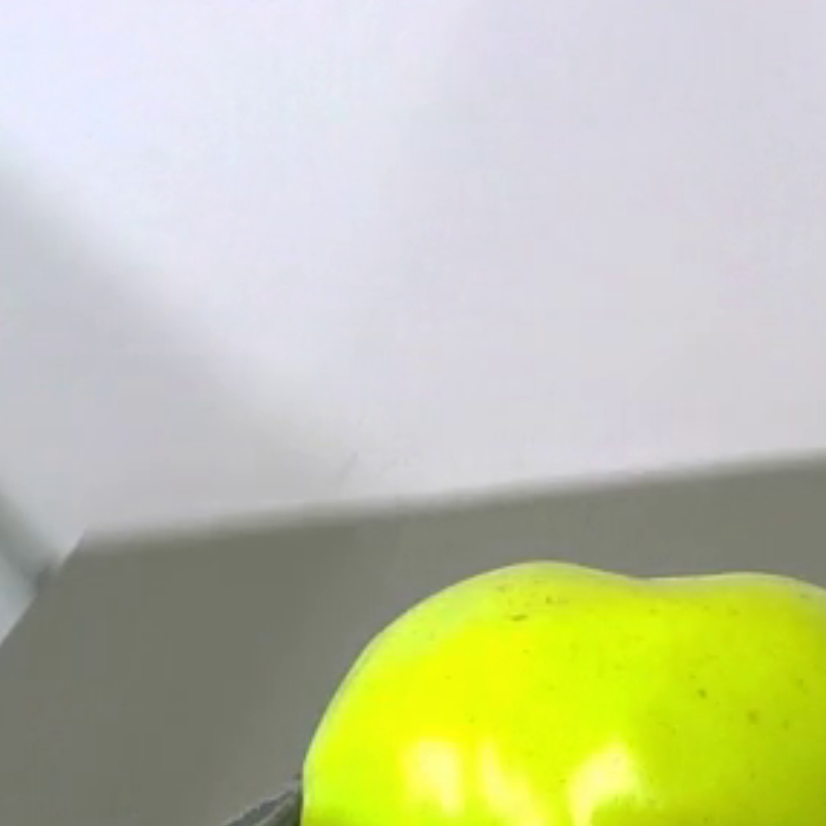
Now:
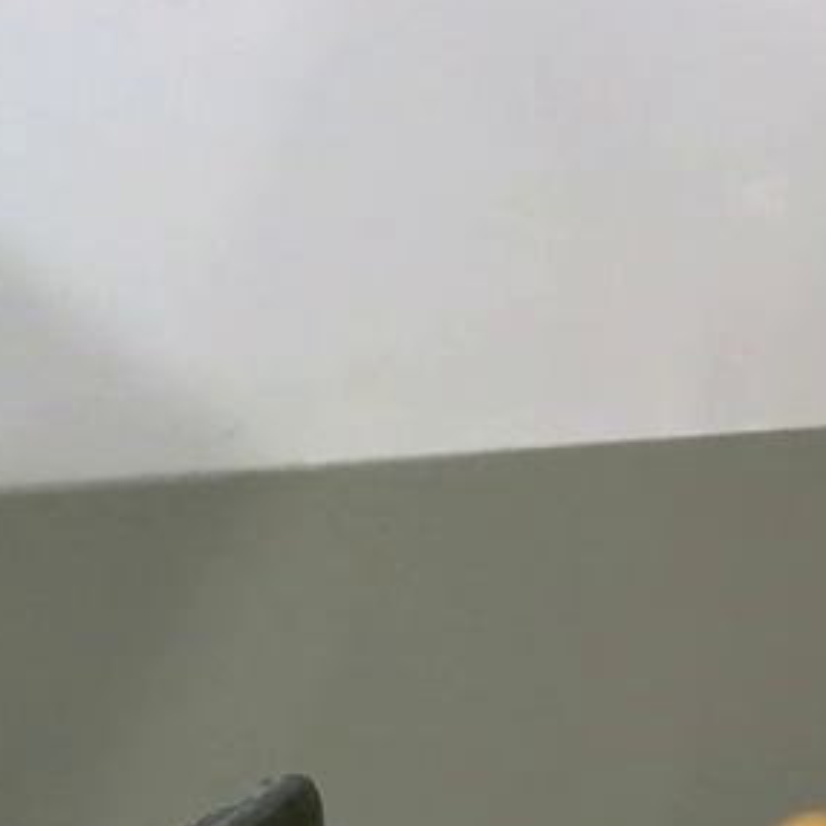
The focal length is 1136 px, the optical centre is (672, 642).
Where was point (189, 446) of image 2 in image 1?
[300, 481]
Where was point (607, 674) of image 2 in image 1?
hidden
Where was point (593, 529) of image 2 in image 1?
[737, 547]
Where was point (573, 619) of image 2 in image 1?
hidden
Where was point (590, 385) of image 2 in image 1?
[728, 403]
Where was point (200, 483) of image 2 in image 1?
[311, 519]
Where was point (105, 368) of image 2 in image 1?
[222, 399]
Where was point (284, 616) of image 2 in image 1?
hidden
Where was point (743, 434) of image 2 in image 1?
out of view
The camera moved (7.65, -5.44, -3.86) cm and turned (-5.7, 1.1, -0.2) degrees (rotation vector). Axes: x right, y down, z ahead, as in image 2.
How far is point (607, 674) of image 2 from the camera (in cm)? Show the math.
Match in image 1: hidden, so can't triangulate
Estimated depth ≈ 64.6 cm
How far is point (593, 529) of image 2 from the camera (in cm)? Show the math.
Match in image 1: (737, 547)
Lens distortion: small
With the camera's turn undone = (737, 547) rotated by (5.7, -1.1, 0.2) degrees = (716, 432)
Parallax in x = 716 − 593 = 123 px
Pixels from centre = 716 − 672 = 44 px
Depth = (focal length × move right − pixels from centre × move ahead) / parallax = (1136 × 7.65 − 44 × (-3.86)) / 123 = (8690.4 − (-169.84)) / 123 = 8860.24 / 123 = 72.0 cm
